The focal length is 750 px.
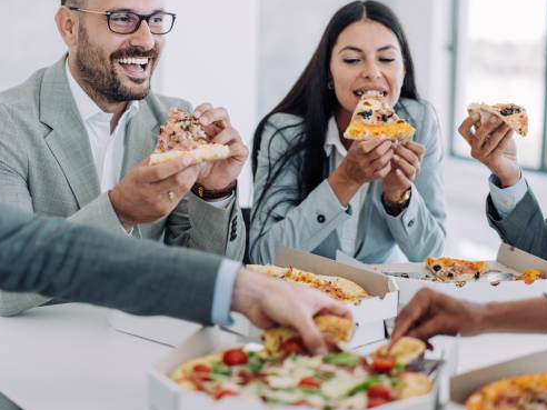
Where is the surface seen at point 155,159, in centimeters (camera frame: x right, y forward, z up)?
(-33, 210, 13)

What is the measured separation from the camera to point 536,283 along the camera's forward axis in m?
1.87

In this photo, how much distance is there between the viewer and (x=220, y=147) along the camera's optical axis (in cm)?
225

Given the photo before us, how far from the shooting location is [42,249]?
4.95 ft

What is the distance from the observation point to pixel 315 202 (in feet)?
8.34

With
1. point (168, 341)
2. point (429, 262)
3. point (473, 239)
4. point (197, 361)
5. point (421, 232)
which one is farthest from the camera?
point (473, 239)

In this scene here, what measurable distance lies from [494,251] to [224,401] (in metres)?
5.38

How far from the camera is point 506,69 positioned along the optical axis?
296 inches

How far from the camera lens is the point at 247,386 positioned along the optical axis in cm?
125

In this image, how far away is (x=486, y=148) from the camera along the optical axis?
256cm

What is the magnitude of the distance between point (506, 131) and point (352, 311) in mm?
1138

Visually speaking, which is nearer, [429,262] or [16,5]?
[429,262]

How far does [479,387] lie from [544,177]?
5971 mm

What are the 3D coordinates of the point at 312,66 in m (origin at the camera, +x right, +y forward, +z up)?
(0.15, 2.92, 0.54)

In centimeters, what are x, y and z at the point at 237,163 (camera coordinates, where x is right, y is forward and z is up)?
(-12, 240, 13)

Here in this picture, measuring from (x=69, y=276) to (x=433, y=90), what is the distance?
646 centimetres

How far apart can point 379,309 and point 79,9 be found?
1441 millimetres

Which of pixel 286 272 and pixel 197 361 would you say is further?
pixel 286 272

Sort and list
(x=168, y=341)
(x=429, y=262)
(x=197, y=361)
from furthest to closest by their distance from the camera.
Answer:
(x=429, y=262) → (x=168, y=341) → (x=197, y=361)

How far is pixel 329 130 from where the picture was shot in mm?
2901

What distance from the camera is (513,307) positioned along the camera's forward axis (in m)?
1.51

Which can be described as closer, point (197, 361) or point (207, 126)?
point (197, 361)

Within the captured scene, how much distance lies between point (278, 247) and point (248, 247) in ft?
0.52
